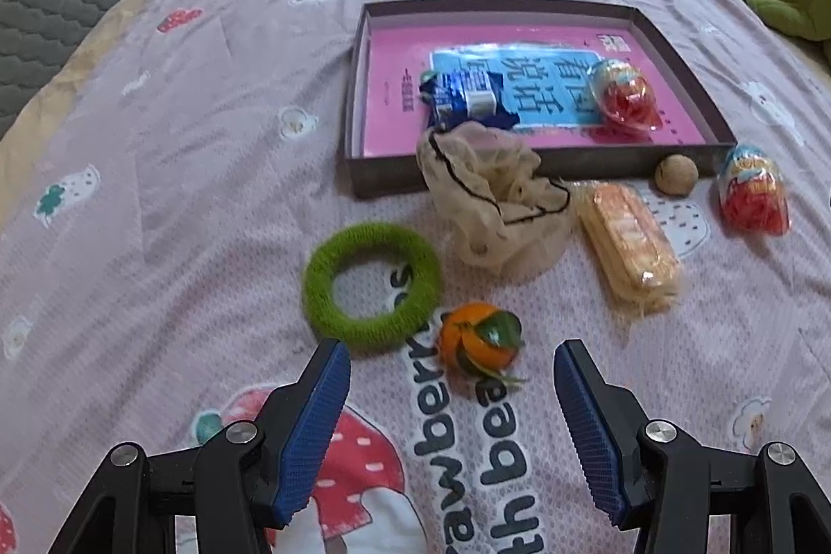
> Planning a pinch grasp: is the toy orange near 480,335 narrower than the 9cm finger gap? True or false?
true
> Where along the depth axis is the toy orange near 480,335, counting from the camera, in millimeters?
~201mm
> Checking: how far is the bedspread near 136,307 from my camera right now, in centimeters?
~21.6cm
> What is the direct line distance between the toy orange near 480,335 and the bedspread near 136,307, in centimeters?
~21.5cm
